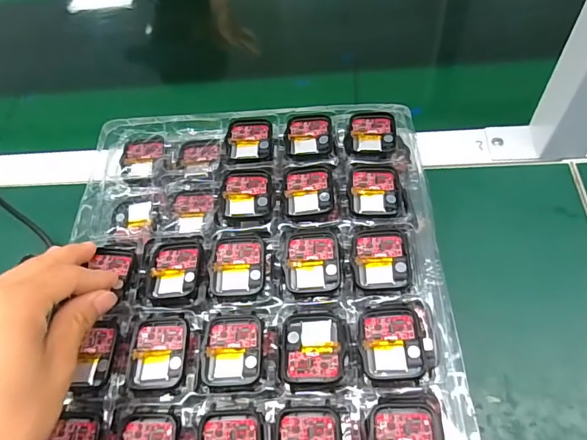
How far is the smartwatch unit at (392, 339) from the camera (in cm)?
26.5
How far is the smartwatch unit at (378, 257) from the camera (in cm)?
29.3
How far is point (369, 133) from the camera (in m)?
0.35
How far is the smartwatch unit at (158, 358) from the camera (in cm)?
27.8
